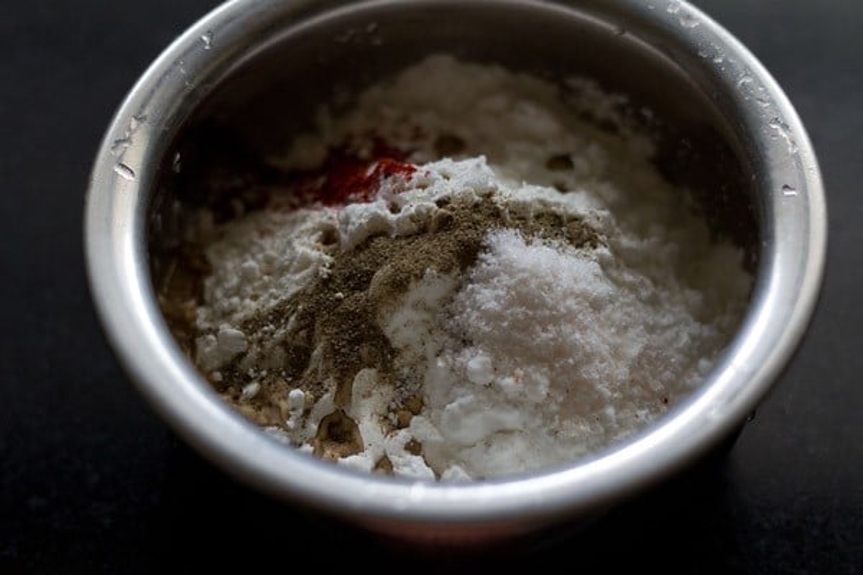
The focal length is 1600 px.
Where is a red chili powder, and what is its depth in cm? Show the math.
Pixel: (353, 174)
Endpoints: (298, 190), (404, 157)
Apparent span = sqrt((404 - 298)^2 + (190 - 157)^2) = 111 px
Physical span ≈ 2.3 cm
Depth = focal length * physical span / apparent span = 1600 * 2.3 / 111 = 33.2 cm
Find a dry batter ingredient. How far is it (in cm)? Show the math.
Pixel: (462, 283)
Endpoints: (186, 309), (738, 258)
Apparent span = sqrt((738 - 186)^2 + (309 - 258)^2) = 554 px
Physical span ≈ 10.5 cm
Depth = focal length * physical span / apparent span = 1600 * 10.5 / 554 = 30.3 cm
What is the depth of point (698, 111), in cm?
31.6
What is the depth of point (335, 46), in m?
0.333
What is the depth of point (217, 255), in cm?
32.7
